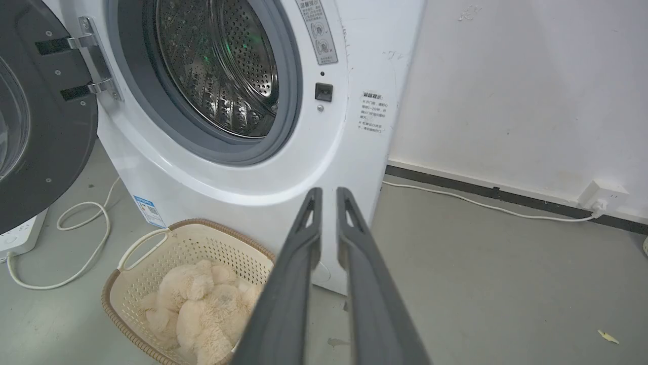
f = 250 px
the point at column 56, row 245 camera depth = 68.2 centimeters
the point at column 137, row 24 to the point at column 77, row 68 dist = 12.1 centimeters
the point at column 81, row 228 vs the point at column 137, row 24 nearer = the point at column 137, row 24
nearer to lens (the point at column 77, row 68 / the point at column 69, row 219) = the point at column 77, row 68
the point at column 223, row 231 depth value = 56.1 centimeters
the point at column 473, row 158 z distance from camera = 82.0 centimeters
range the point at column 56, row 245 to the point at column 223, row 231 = 55.9 centimeters
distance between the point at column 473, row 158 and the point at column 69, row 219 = 132.5 centimeters
